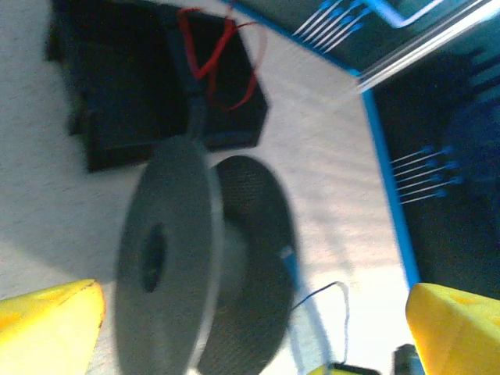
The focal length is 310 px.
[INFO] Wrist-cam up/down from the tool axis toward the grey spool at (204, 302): Down
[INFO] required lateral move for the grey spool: Left
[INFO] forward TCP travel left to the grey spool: 0.05 m
